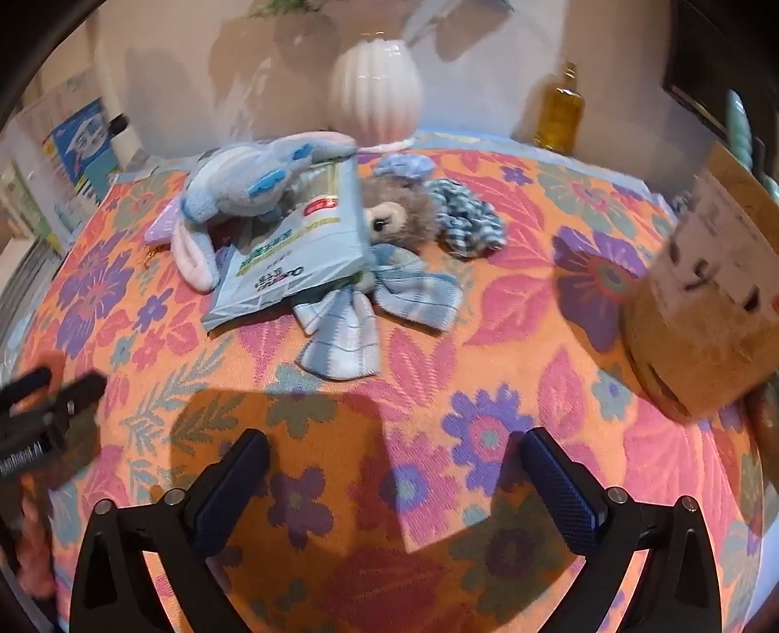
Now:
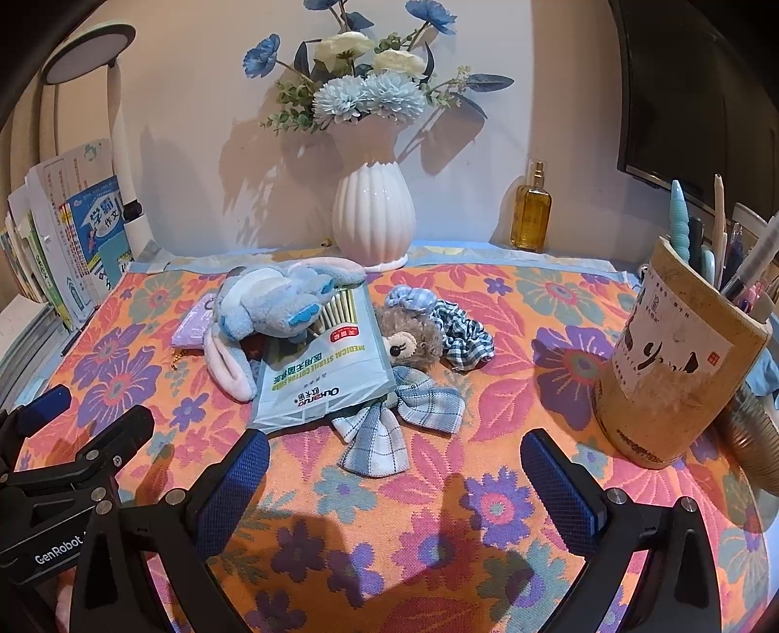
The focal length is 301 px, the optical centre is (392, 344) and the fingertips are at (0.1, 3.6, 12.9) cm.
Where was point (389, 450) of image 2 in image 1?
[357, 345]
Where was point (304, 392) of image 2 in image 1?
[265, 274]
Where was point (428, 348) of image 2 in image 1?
[420, 222]
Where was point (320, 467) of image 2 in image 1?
[275, 365]
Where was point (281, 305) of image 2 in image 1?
[243, 175]
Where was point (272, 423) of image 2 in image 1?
[226, 312]
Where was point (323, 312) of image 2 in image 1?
[302, 186]
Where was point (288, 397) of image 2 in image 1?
[249, 281]
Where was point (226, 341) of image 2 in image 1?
[189, 225]
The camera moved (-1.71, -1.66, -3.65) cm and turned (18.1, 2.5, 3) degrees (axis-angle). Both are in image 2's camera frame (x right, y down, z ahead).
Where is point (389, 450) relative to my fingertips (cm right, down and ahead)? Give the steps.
Same point in image 1: (357, 345)
Lens distortion: small
With the camera's turn undone = (357, 345) rotated by (-18.1, -2.5, -3) degrees = (344, 446)
Disparity in x = 344 - 389 = -45 px
Pixels from centre = 344 - 392 = -48 px
Depth = (focal length * move right - pixels from centre * move ahead) / disparity = (301 * (-1.71) - (-48) * (-3.65)) / (-45) = (-514.71 - 175.2) / (-45) = -689.91 / (-45) = 15.3 cm
Right of the camera ≈ -0.2 cm
Down from the camera ≈ 5.6 cm
Offset = (right, down, depth) - fingertips = (-0.2, 5.6, 15.3) - (0.1, 3.6, 12.9) = (-0.3, 2.0, 2.4) cm
Would the fingertips close on that exact spot? no
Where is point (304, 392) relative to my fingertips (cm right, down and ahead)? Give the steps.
Same point in image 1: (265, 274)
Lens distortion: too large to triangulate
Estimated depth ≈ 17.7 cm
Right of the camera ≈ -5.4 cm
Down from the camera ≈ 3.0 cm
Offset = (right, down, depth) - fingertips = (-5.4, 3.0, 17.7) - (0.1, 3.6, 12.9) = (-5.5, -0.6, 4.8) cm
Would the fingertips close on that exact spot? no
